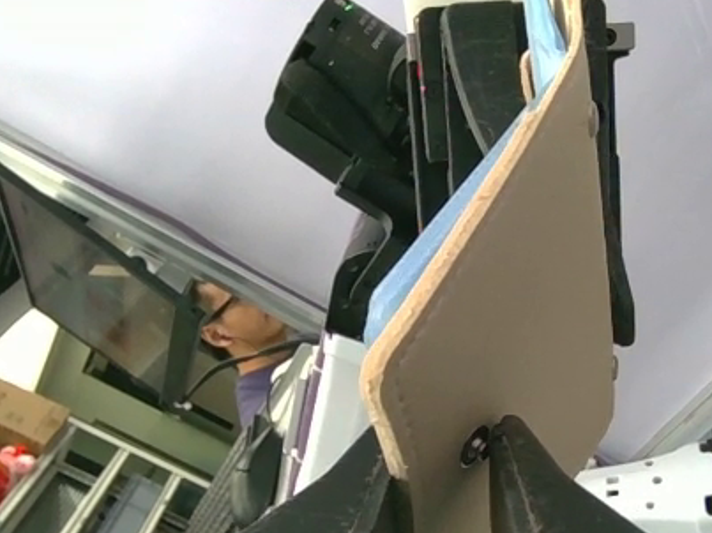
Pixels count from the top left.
### 370 millimeters: is pixel [654, 366] farther than that from the camera?
A) No
B) Yes
B) Yes

### Can you tell how far pixel [587, 502] is from the camera?
A) 91 millimeters
B) 334 millimeters
C) 140 millimeters
D) 216 millimeters
A) 91 millimeters

### Given pixel [43, 477] and pixel [492, 306], return the one closer to the camera.
A) pixel [43, 477]
B) pixel [492, 306]
B) pixel [492, 306]

### What is the true 3D distance from pixel [302, 405] to pixel [684, 256]?
A) 639 millimeters
B) 384 millimeters
B) 384 millimeters

### Estimate how far from the lens pixel [684, 256] is.
A) 335 millimeters
B) 702 millimeters
C) 485 millimeters
B) 702 millimeters

### Calculate the distance from pixel [492, 306] to pixel [43, 477].
A) 4382 millimeters
B) 7828 millimeters
A) 4382 millimeters

